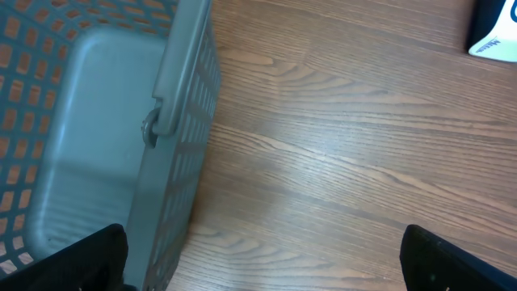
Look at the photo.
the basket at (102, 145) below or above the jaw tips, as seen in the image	above
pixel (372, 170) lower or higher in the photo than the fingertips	higher
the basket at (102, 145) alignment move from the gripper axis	left: 24.9 centimeters, down: 10.8 centimeters
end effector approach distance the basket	30.1 centimeters
